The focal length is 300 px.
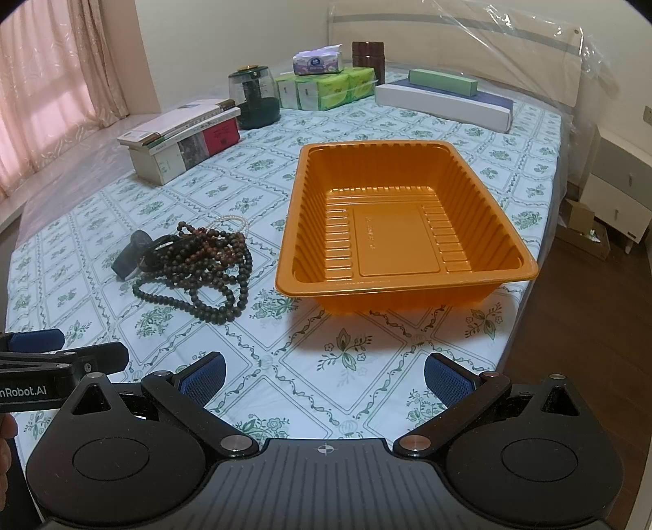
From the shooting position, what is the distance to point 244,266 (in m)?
0.32

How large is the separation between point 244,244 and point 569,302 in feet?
3.53

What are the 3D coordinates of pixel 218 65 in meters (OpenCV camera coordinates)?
(-0.537, -1.086, 1.168)

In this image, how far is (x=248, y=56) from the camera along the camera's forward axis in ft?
4.12

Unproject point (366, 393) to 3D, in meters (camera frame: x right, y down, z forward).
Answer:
(0.030, 0.083, 0.218)

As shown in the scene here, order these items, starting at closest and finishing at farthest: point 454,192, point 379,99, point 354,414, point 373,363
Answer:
point 354,414 < point 373,363 < point 454,192 < point 379,99

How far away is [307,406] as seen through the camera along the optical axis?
8.41 inches

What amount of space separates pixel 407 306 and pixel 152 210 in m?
0.43

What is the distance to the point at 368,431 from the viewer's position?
0.649 feet

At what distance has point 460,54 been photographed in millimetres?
1134

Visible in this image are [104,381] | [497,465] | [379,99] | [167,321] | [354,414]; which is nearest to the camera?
[497,465]

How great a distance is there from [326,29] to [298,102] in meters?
1.40

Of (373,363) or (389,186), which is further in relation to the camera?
(389,186)

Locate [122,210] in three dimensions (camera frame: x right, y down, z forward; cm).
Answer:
(-38.3, -13.6, 46.8)

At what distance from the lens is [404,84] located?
70.5 centimetres

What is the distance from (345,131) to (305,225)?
1.292 feet

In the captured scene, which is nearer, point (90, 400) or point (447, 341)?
point (90, 400)

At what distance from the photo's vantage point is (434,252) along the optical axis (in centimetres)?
31.3

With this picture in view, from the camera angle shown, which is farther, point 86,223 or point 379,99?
point 379,99

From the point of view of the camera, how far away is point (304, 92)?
69.2cm

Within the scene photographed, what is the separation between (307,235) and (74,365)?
22.1cm

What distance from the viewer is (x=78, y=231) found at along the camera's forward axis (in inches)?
17.44

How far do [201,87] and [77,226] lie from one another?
1.11 meters
